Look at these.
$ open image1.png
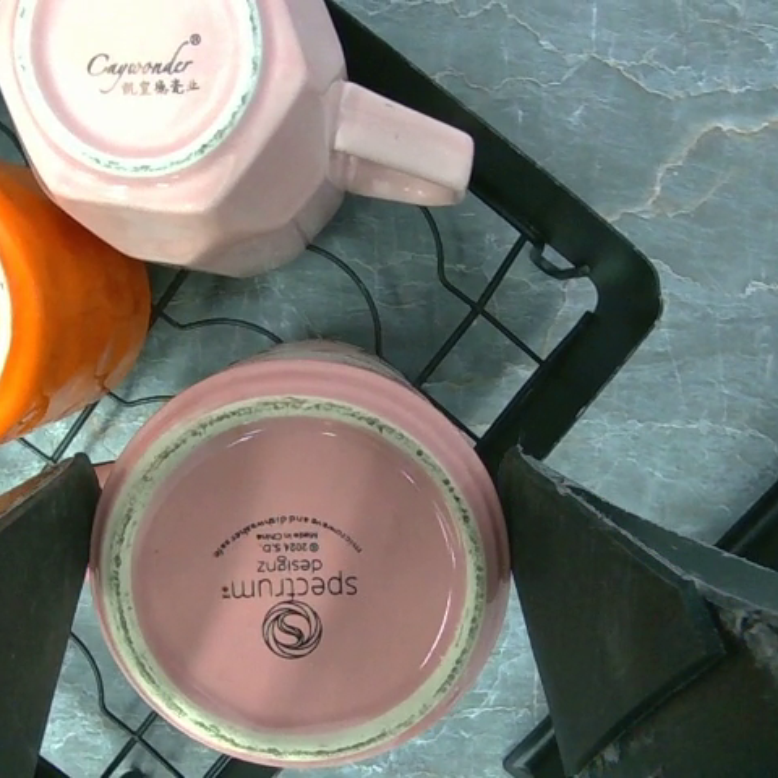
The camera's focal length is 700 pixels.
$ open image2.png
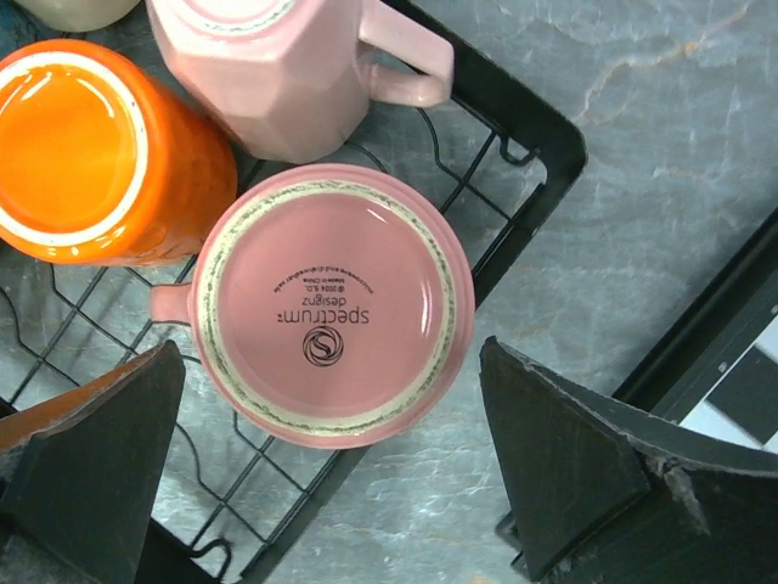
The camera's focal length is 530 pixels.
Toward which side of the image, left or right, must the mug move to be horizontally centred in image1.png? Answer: right
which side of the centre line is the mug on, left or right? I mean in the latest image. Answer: left
